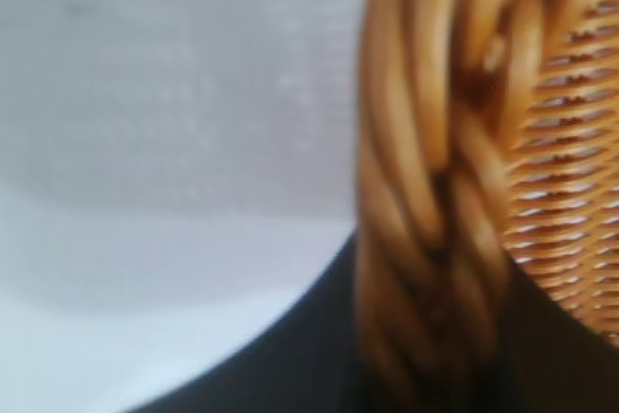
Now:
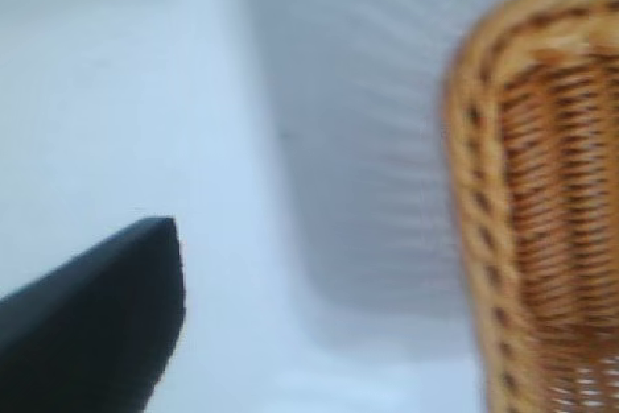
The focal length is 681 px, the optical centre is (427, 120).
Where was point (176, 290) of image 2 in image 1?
on the gripper
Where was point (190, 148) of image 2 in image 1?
out of view
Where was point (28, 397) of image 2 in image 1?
on the gripper
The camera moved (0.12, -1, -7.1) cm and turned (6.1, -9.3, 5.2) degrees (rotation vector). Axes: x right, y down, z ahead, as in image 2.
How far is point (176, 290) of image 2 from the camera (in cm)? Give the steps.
Match in image 1: it moves with the camera, so can't triangulate
Estimated depth ≈ 12.1 cm
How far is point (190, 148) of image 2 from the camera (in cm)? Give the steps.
Match in image 1: out of view, so can't triangulate
Estimated depth ≈ 26.7 cm
